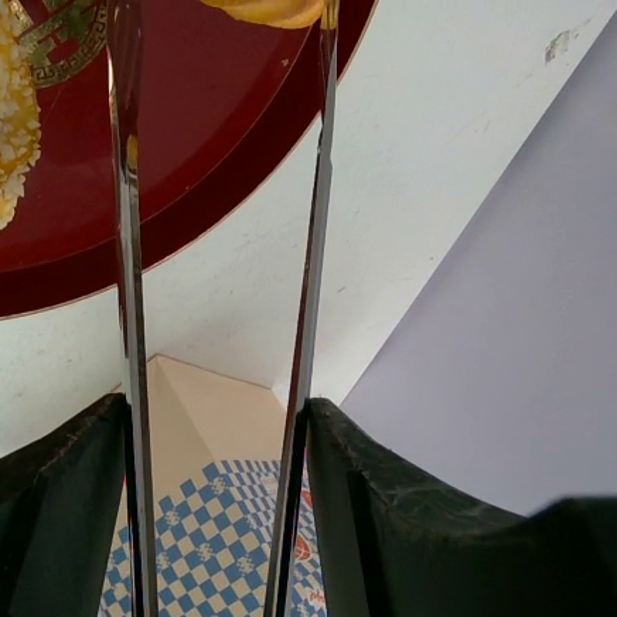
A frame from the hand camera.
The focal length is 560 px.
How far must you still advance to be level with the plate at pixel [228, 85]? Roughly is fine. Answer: 19 cm
